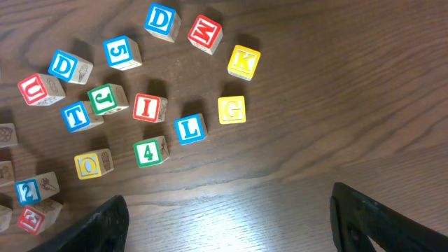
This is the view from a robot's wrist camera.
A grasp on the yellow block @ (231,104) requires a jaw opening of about 30mm.
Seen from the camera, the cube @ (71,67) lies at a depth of 269mm.
